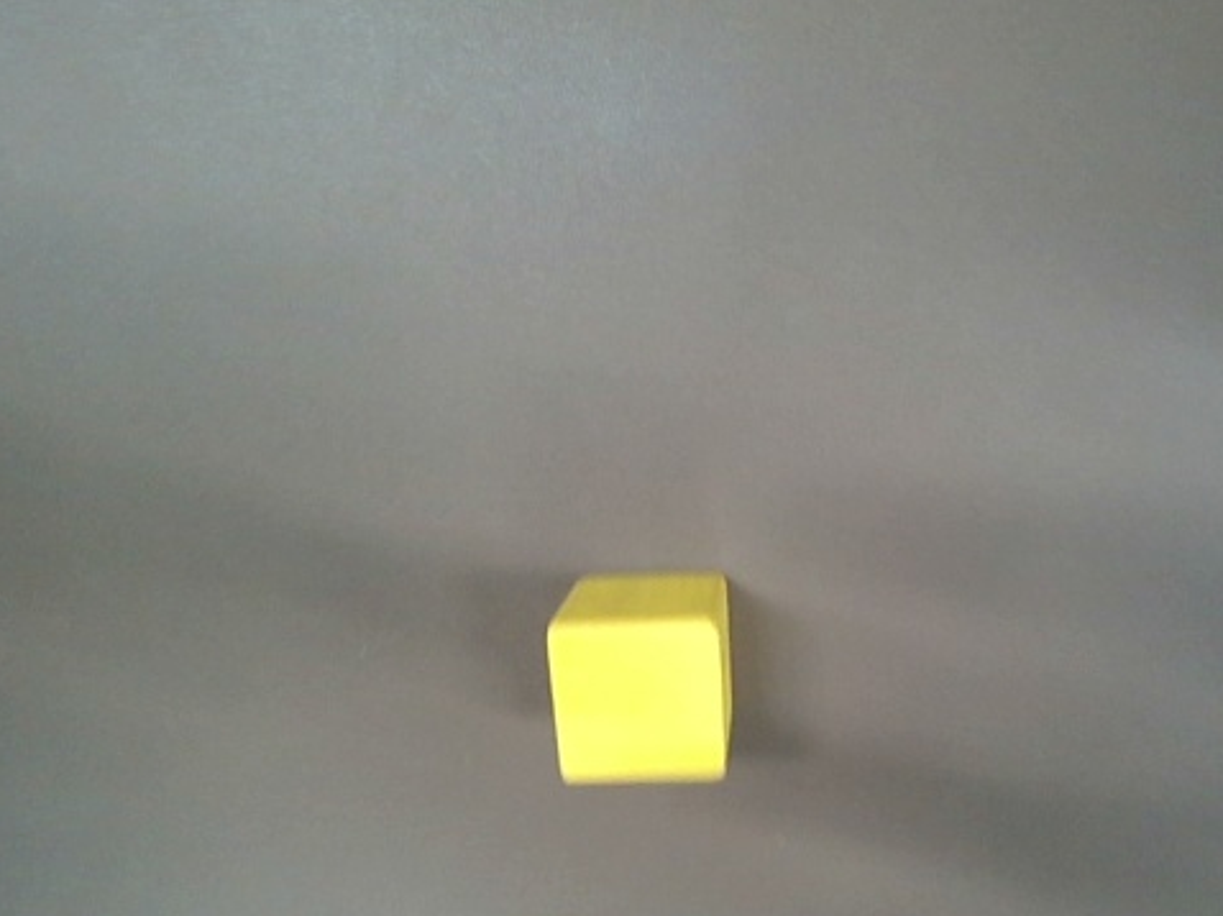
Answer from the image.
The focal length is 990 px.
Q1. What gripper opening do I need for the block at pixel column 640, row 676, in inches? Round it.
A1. Around 2 inches.

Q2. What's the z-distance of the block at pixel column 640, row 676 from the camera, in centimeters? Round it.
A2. Around 28 centimeters.

